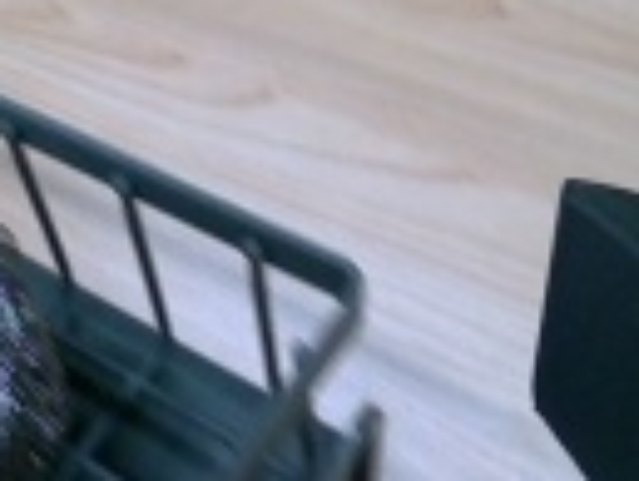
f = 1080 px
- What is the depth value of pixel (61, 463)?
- 21.2 cm
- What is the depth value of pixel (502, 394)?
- 26.7 cm
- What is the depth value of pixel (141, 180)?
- 18.1 cm
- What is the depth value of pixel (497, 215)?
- 29.7 cm
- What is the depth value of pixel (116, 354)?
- 23.0 cm
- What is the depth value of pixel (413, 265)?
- 28.9 cm
